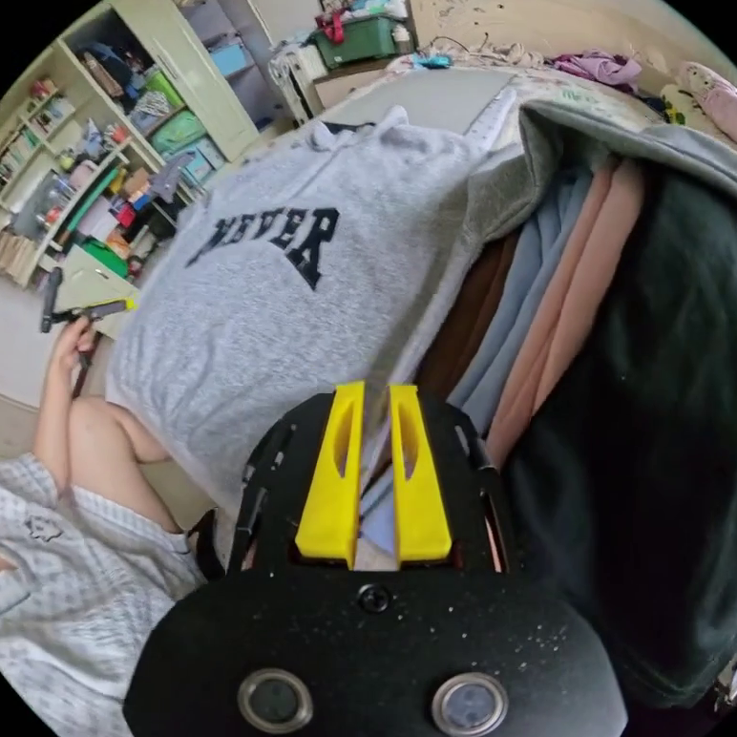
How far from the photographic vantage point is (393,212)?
1.149ft

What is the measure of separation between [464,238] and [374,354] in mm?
163

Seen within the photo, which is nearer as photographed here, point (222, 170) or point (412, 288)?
point (412, 288)

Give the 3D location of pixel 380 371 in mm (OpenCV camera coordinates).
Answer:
(12, 3, 270)

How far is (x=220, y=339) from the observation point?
1.179 feet

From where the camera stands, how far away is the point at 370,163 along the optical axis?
42.0cm

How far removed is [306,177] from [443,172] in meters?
0.268

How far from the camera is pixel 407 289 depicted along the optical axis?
0.975 ft

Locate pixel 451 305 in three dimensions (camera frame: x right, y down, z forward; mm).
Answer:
(81, -64, 259)

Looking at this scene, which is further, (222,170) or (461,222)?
(222,170)

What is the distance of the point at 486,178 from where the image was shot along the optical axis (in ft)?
0.843

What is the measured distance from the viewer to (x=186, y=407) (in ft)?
1.113

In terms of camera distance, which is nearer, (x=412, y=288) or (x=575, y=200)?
(x=575, y=200)

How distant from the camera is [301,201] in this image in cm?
42.3

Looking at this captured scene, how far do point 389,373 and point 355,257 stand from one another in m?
0.168

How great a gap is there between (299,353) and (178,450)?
0.254 meters

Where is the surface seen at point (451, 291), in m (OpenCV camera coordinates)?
(0.082, -0.078, 0.259)

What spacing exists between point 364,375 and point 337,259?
170 mm

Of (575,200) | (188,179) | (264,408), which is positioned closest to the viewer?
(575,200)

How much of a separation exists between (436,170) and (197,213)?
0.607 metres

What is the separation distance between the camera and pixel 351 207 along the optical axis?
37.5 centimetres

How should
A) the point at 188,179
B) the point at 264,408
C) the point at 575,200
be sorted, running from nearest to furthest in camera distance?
the point at 575,200 → the point at 264,408 → the point at 188,179

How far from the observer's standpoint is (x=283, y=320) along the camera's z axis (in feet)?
1.094
